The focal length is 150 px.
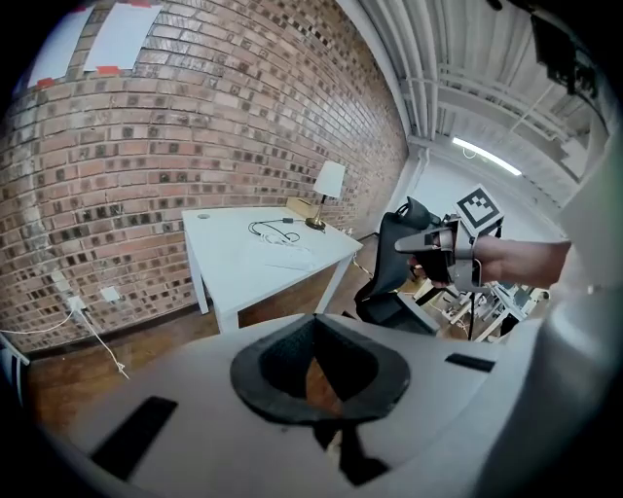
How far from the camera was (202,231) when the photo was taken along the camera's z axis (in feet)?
1.605

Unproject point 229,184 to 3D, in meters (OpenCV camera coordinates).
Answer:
(-0.435, -0.310, 0.681)

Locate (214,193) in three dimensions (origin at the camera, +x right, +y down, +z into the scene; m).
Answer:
(-0.496, -0.257, 0.647)

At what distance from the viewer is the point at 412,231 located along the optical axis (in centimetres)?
86.6

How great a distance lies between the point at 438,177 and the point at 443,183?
174 mm

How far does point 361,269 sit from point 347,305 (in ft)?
2.748

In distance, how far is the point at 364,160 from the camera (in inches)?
61.94

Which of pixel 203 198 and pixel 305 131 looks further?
pixel 305 131

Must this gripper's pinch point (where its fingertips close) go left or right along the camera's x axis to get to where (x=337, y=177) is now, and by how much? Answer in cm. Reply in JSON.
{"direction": "right", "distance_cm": 12.4}

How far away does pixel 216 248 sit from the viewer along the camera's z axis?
43.5 cm

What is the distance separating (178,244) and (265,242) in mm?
540

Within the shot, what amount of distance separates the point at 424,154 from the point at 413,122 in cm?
72.9

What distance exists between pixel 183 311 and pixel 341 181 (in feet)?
4.381

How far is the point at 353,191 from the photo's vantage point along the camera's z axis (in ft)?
5.733

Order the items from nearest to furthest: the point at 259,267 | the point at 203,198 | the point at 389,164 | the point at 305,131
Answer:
the point at 259,267 → the point at 203,198 → the point at 305,131 → the point at 389,164

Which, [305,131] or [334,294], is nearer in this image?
[305,131]

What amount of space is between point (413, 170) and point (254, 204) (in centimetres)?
383.3

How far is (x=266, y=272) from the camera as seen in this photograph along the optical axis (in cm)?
42.2

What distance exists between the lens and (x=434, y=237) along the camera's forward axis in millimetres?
201

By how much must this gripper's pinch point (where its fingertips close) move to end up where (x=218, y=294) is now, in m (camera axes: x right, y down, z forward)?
(-0.228, 0.066, 0.191)

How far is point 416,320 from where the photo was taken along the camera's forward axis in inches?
19.53

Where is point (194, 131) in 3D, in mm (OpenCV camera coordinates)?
(-497, -471, 427)

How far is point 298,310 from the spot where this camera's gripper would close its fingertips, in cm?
122.3

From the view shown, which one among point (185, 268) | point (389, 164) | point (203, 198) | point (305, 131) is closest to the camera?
point (203, 198)

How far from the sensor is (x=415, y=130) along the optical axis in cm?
221.0

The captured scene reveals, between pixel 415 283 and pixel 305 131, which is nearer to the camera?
pixel 305 131

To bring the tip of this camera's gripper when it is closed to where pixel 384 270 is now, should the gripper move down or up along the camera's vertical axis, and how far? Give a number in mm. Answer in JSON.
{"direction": "down", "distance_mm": 111}
